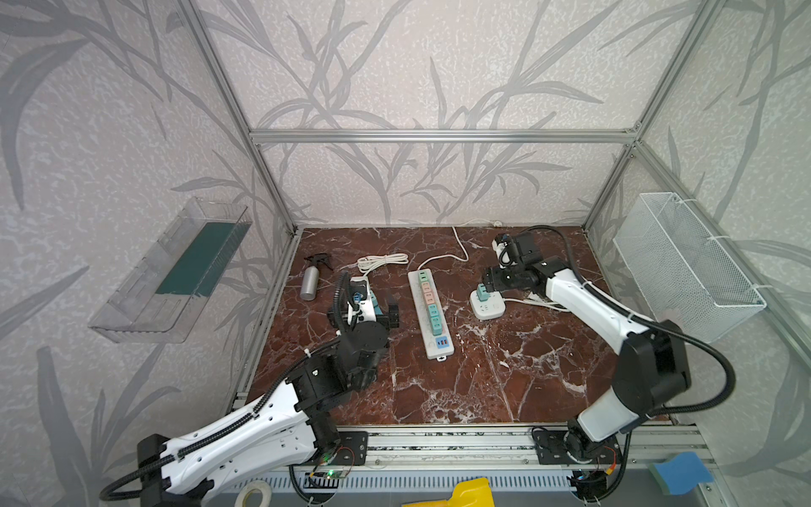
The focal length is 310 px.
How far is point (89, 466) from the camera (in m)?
0.532
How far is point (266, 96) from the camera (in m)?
0.896
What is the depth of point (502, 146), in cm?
103.0
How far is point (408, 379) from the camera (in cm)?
87.1
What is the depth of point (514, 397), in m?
0.839
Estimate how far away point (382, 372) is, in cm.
88.4
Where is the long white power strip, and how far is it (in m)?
(438, 347), 0.897 m
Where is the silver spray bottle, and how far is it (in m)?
(308, 288), 1.024 m
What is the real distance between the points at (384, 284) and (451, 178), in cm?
44.7
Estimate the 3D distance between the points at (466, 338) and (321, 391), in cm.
54.9
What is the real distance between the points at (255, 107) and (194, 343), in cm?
67.2
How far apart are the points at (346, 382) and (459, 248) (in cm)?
74.1
